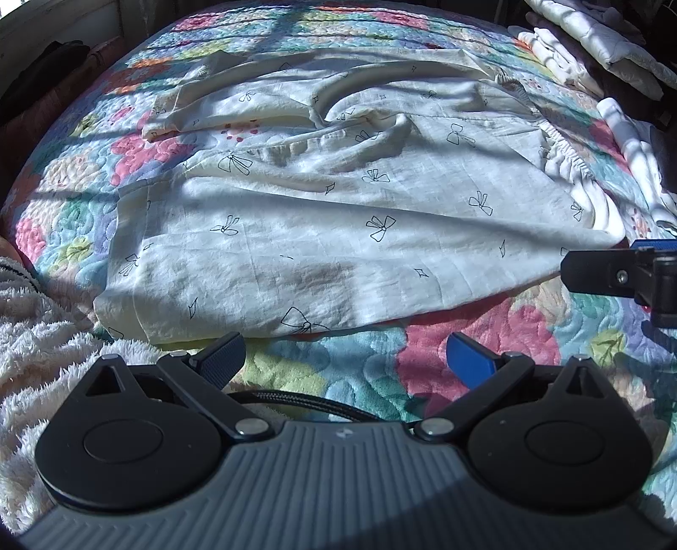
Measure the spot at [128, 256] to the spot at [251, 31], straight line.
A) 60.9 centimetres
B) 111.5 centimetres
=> A
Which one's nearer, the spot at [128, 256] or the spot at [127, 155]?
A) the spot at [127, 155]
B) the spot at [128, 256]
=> B
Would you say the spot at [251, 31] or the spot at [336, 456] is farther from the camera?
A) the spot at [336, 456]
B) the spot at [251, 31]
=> B
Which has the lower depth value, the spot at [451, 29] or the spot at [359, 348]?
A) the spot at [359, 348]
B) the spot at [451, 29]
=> A
